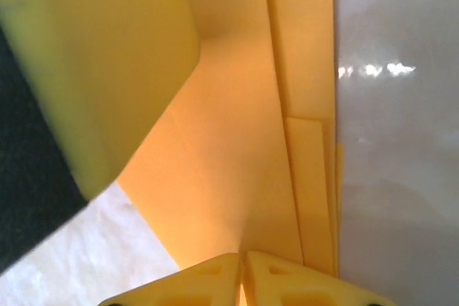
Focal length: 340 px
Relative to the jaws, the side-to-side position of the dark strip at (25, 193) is 1 in to the left.
